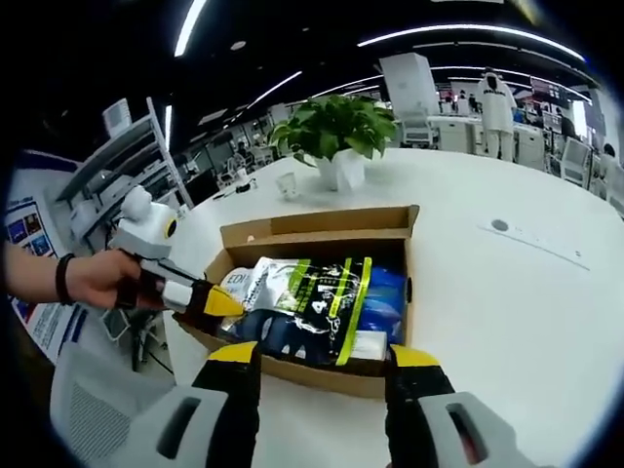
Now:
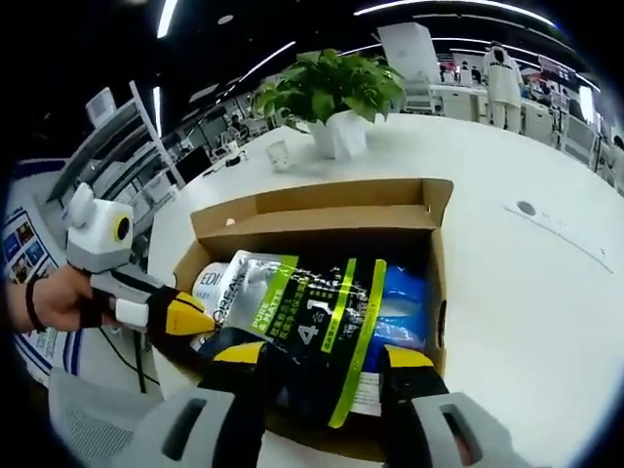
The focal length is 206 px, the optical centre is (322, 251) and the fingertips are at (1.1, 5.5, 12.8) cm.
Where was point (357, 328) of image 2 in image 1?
[353, 300]
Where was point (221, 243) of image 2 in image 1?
[245, 252]
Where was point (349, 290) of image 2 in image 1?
[347, 278]
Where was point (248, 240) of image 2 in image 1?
[266, 249]
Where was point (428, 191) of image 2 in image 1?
[409, 215]
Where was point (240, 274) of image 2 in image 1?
[264, 274]
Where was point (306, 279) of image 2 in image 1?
[317, 273]
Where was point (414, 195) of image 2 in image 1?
[400, 219]
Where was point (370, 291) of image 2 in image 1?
[361, 277]
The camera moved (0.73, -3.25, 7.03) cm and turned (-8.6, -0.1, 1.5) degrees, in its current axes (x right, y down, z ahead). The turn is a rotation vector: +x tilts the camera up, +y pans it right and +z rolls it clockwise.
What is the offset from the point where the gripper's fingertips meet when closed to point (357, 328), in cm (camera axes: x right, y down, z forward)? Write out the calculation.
In image 1: (353, 300)
Lens distortion: small
With the camera's turn undone = (353, 300) rotated by (8.6, 0.1, -1.5) degrees = (353, 267)
Parallax in y = 267 - 328 = -61 px
Pixels from centre = 267 - 251 = 16 px
Depth = (focal length * move down - pixels from centre * move ahead) / parallax = (206 * (-3.25) - 16 * 7.03) / (-61) = (-669.5 - 112.48) / (-61) = -781.98 / (-61) = 12.8 cm
Right of the camera ≈ 2.3 cm
Down from the camera ≈ 5.1 cm
From the fingertips = (right, down, depth) - fingertips = (2.3, 5.1, 12.8) - (1.1, 5.5, 12.8) = (1.2, -0.4, 0.0) cm
Between the fingers? yes
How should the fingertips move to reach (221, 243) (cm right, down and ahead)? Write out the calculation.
In image 1: (245, 252)
Lens distortion: too large to triangulate
Depth by eye ≈ 23.9 cm
Right of the camera ≈ -12.7 cm
Down from the camera ≈ -1.1 cm
From the fingertips = (right, down, depth) - fingertips = (-12.7, -1.1, 23.9) - (1.1, 5.5, 12.8) = (-13.8, -6.6, 11.1) cm
Between the fingers? no
